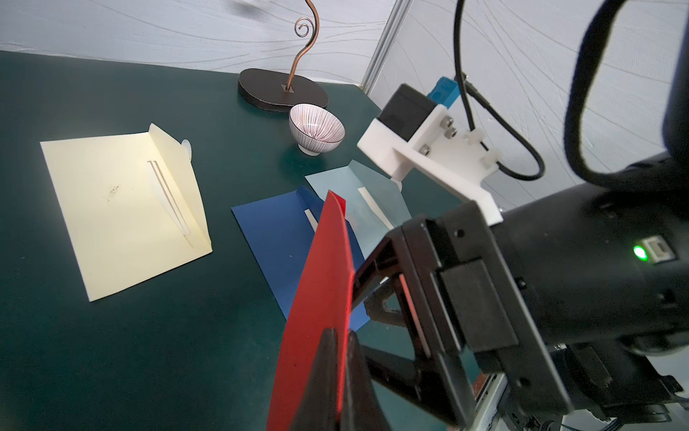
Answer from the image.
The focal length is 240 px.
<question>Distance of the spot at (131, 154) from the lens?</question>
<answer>approximately 33.2 centimeters</answer>
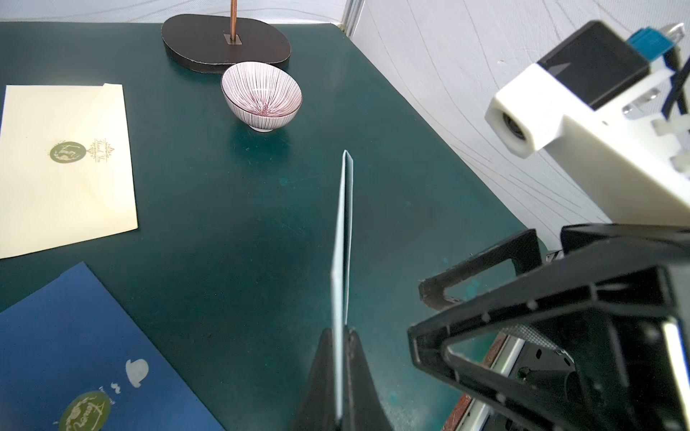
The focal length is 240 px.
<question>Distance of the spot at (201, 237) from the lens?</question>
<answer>approximately 27.7 centimeters</answer>
